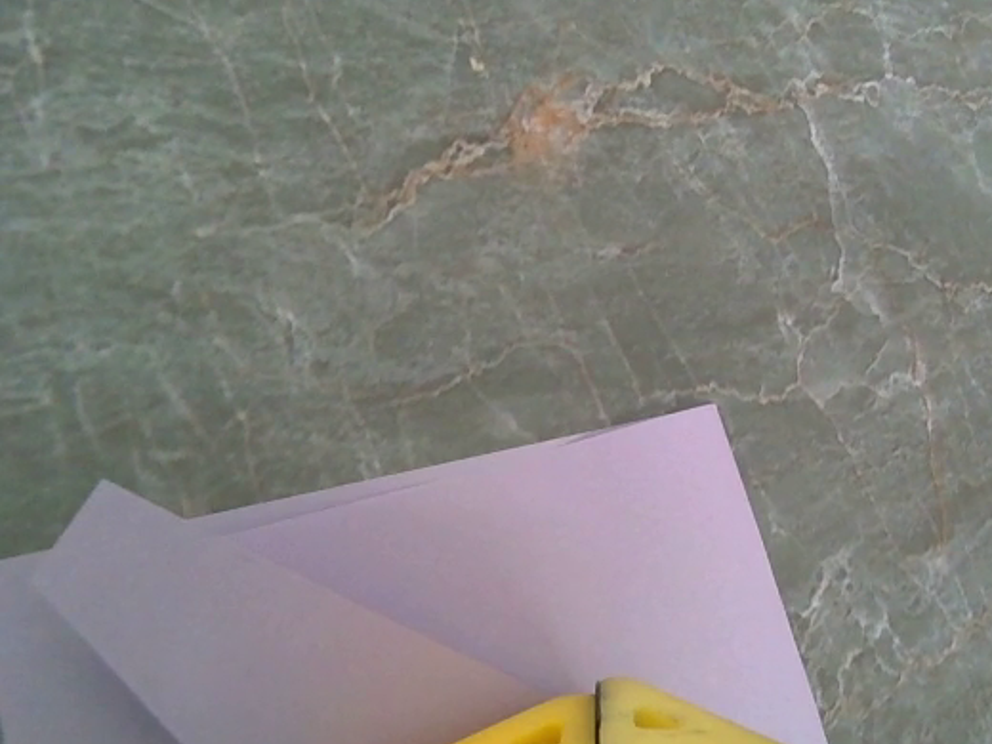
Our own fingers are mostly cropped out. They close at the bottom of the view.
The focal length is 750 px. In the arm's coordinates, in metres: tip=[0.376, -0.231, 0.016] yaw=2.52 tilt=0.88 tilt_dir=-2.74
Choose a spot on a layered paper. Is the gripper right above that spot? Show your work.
Layered paper: pixel (498, 580)
Where the gripper would land: (590, 721)
Error right in the image ≈ -0.014 m
Error up in the image ≈ 0.018 m
Image right, in the arm's axes = (cos(yaw), sin(yaw)) = (cos(2.52), sin(2.52)) = (-0.813, 0.582)
Image up, in the arm's axes = (-sin(yaw), cos(yaw)) = (-0.582, -0.813)
Move = error right * image right + error up * image up = -0.014 * (-0.813, 0.582) + 0.018 * (-0.582, -0.813) = (0.001, -0.023) m
New position = tip + move = (0.376, -0.231) + (0.001, -0.023) = (0.377, -0.254) m
Length of the move = sqrt(0.001^2 + (-0.023)^2) = 0.023 m
Lined up (within 0.02 m)? 0.023 >= 0.02, so no
